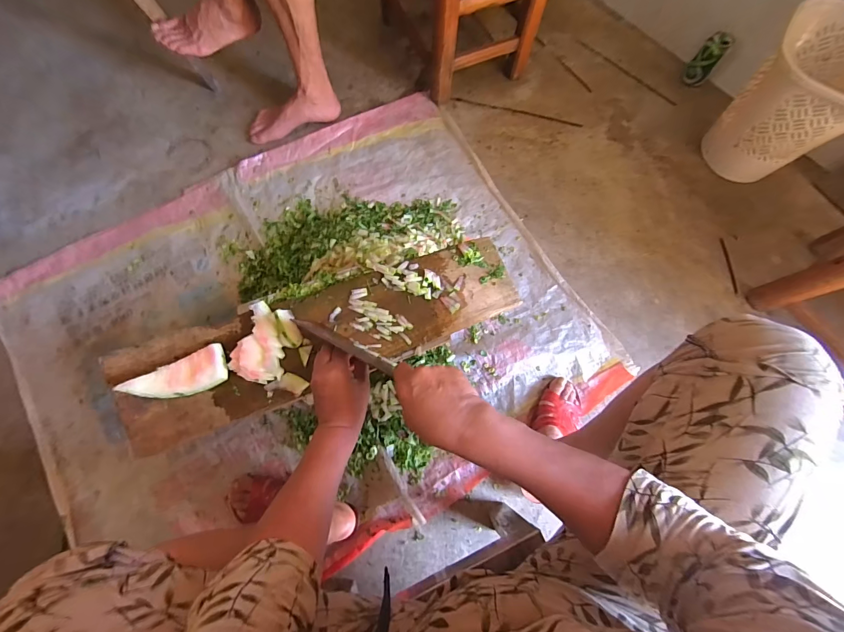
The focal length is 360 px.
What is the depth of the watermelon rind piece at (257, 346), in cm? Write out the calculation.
Edges: (258, 301), (259, 384)
Physical size ≈ 12.3 cm
Size in pixels = sqrt((259 - 258)^2 + (384 - 301)^2) = 83 px
Distance = focal length * physical size / size in pixels = 360 * 12.3 / 83 = 53.3 cm
